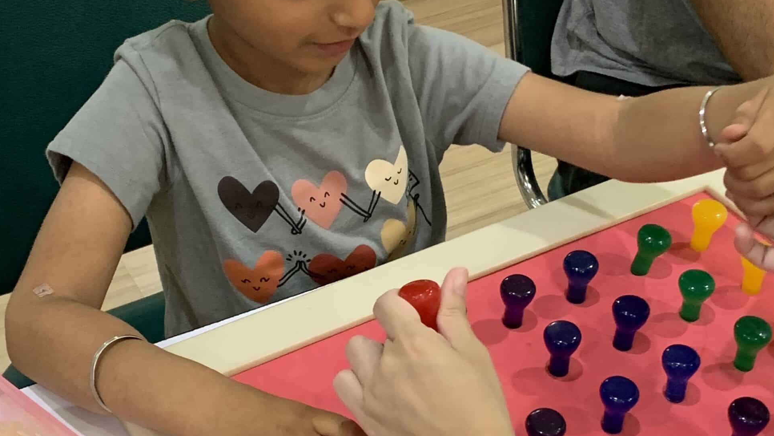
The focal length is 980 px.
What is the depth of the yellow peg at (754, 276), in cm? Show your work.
Endpoints: (747, 259), (747, 294)
True span: about 2.9 cm
Span in the image = 294 - 259 = 35 px
Depth = focal length * true span / span in the image = 980 * 2.9 / 35 = 81.2 cm
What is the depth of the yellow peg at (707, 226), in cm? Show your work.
Endpoints: (721, 203), (691, 248)
True span: about 4.6 cm
Span in the image = sqrt((721 - 691)^2 + (248 - 203)^2) = 54 px
Depth = focal length * true span / span in the image = 980 * 4.6 / 54 = 83.5 cm
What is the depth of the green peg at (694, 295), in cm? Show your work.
Endpoints: (694, 269), (694, 321)
True span: about 4.1 cm
Span in the image = 321 - 269 = 52 px
Depth = focal length * true span / span in the image = 980 * 4.1 / 52 = 77.3 cm
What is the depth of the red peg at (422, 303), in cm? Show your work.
Endpoints: (430, 279), (430, 328)
True span: about 3.3 cm
Span in the image = 328 - 279 = 49 px
Depth = focal length * true span / span in the image = 980 * 3.3 / 49 = 66.0 cm
